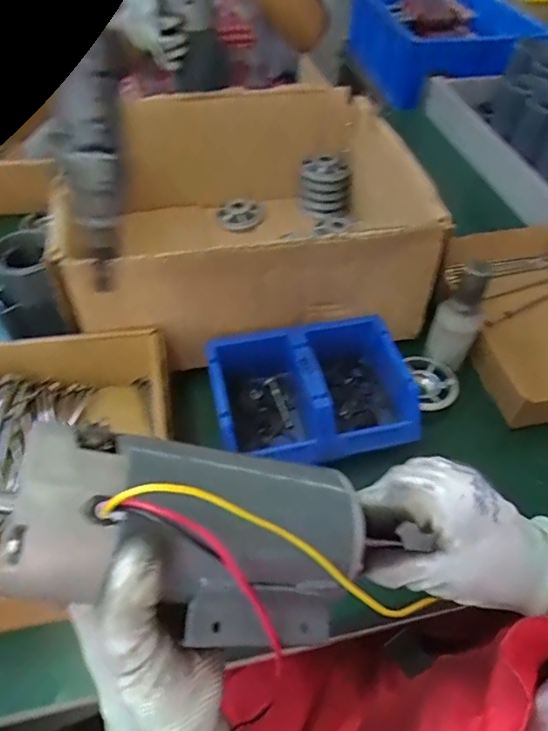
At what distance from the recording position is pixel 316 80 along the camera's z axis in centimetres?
230.4

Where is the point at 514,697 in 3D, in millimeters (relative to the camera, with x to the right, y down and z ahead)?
(108, 149, 234)

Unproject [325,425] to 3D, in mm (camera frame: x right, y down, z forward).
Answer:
(53, 62, 545)

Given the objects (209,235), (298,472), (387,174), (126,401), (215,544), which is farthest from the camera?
(209,235)

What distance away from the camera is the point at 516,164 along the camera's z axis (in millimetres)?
876

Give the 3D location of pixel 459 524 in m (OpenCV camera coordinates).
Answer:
(0.106, 0.091, 0.300)

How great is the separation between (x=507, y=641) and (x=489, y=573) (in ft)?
0.146

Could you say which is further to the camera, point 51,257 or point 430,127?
point 430,127

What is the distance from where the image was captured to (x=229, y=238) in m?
0.812

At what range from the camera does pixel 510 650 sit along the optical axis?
25.8 cm

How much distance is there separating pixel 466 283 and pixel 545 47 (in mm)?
810

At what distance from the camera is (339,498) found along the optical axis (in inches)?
12.36

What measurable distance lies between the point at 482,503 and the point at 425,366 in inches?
14.29

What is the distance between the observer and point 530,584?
30.2 cm

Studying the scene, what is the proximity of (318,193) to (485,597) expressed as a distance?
676mm

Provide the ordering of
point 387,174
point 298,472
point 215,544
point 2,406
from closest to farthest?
point 215,544
point 298,472
point 2,406
point 387,174

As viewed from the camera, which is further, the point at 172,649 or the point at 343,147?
the point at 343,147

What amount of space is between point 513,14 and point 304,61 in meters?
1.225

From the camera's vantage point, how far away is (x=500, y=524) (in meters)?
0.302

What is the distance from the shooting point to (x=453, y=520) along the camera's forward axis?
0.300 metres

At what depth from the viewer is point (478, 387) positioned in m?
0.625

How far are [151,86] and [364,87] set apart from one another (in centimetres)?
66.5

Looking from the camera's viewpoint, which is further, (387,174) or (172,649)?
(387,174)
